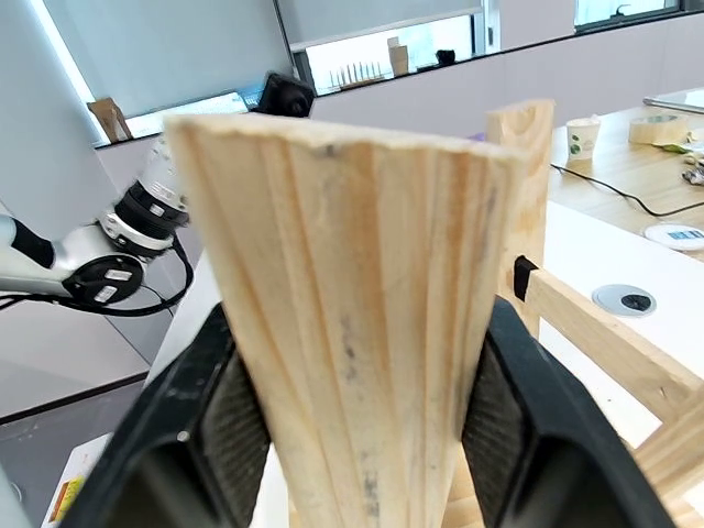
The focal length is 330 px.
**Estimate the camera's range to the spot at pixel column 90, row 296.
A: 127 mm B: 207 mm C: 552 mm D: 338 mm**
D

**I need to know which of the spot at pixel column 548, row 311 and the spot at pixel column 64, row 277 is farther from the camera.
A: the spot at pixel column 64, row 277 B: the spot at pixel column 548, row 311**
A

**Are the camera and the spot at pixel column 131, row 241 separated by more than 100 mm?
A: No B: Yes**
B

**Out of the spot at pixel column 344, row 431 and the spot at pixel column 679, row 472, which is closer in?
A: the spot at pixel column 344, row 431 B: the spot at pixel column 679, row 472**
A

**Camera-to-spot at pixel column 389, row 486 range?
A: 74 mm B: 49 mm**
A

